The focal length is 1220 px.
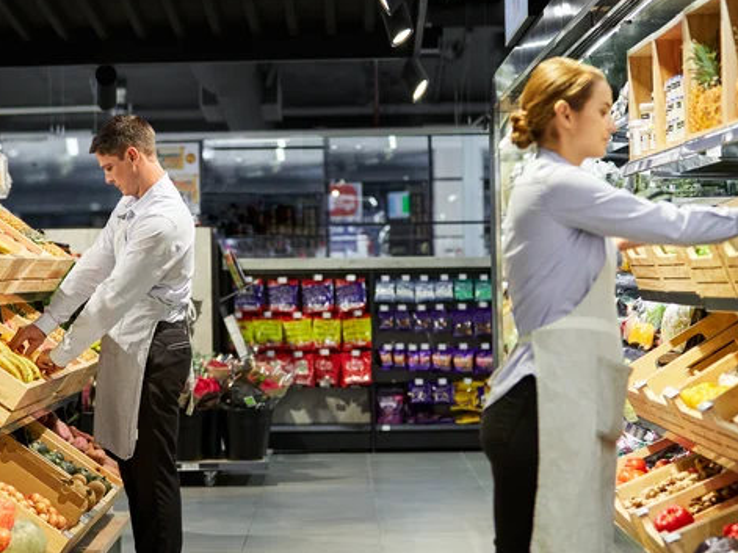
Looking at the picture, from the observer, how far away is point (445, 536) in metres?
6.36

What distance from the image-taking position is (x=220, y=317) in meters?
9.07

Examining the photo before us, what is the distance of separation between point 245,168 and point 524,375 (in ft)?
41.1

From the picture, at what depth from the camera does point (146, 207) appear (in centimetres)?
478

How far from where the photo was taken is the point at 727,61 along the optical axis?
333 cm

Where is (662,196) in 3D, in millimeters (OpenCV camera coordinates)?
(1138, -311, 4816)

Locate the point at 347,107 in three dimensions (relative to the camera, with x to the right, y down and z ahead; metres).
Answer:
(-0.31, -2.37, 17.14)

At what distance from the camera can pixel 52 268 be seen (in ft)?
17.0

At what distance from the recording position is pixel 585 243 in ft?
9.39

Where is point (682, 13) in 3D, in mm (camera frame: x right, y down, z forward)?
(946, -796, 3748)

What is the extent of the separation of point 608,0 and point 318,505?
13.2 ft

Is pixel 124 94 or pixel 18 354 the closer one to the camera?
pixel 18 354

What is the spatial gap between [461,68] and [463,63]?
117mm

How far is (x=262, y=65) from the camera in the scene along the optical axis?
51.7ft

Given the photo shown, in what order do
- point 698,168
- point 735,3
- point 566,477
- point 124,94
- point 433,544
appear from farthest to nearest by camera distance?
point 124,94
point 433,544
point 698,168
point 735,3
point 566,477

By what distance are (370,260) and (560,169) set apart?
280 inches

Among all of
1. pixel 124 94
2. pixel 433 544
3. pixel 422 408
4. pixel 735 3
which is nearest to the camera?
pixel 735 3

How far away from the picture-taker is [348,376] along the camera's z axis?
985 centimetres

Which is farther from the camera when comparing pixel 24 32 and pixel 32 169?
pixel 32 169

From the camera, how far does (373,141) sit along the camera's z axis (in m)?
15.5

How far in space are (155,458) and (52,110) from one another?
1313cm

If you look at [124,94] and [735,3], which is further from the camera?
[124,94]

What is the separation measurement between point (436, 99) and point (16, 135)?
5949mm
